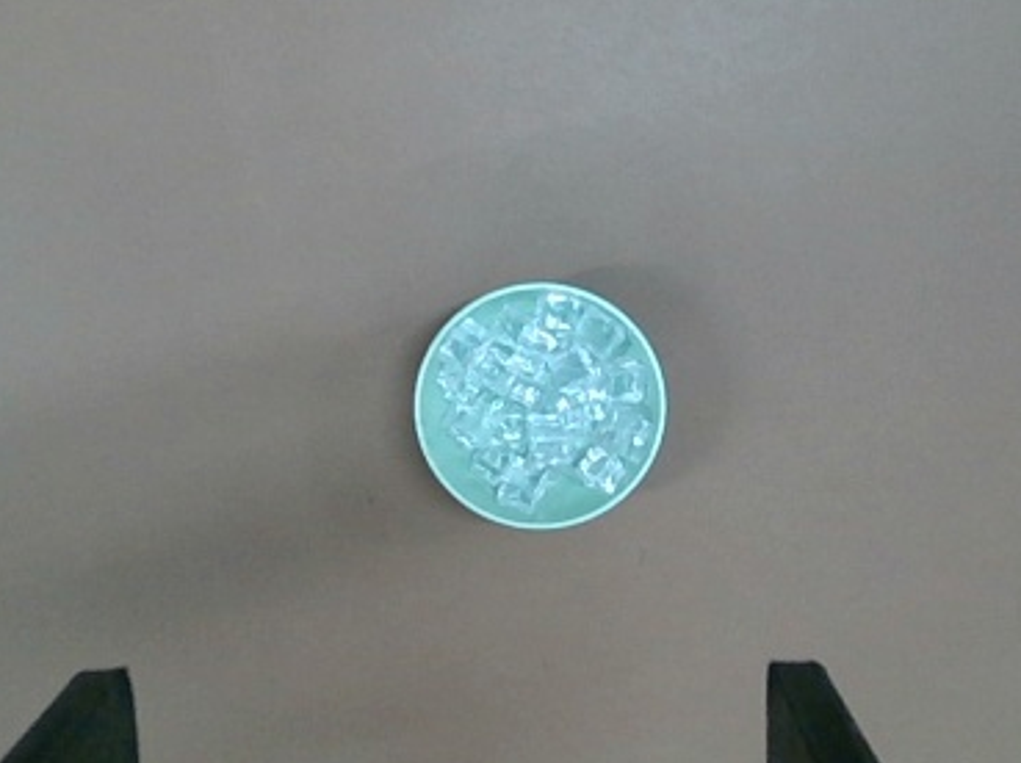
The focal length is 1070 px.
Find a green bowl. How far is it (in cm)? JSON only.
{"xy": [435, 416], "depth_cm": 58.6}
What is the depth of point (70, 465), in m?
0.633
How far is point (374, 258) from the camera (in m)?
0.617
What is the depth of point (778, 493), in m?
0.633
